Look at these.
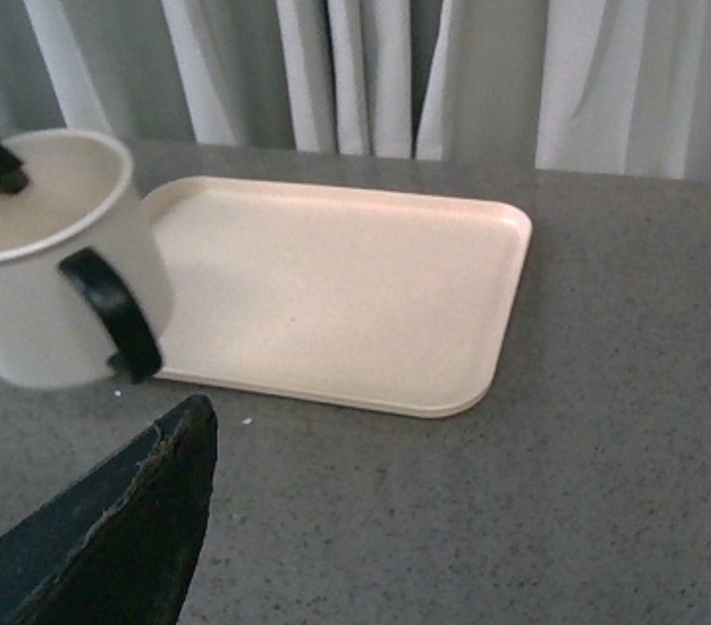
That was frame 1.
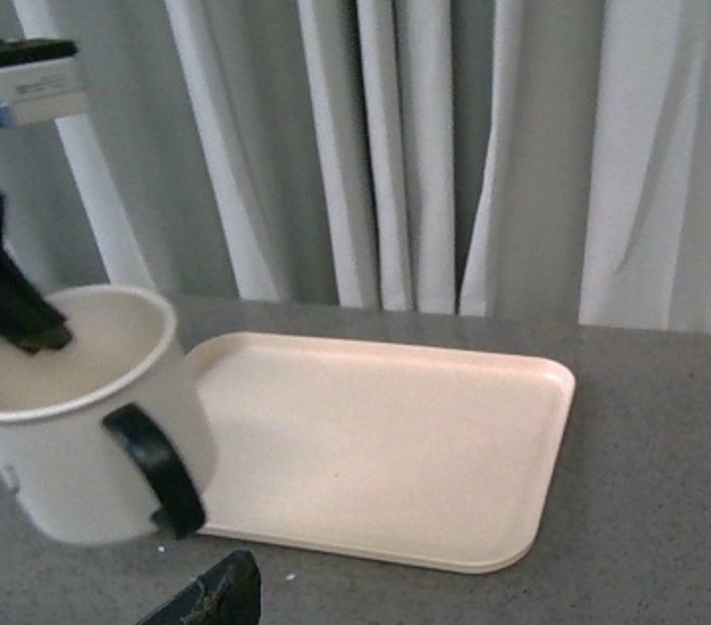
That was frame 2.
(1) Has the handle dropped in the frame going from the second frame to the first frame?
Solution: no
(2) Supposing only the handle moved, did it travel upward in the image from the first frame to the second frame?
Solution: no
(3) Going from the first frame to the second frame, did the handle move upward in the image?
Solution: no
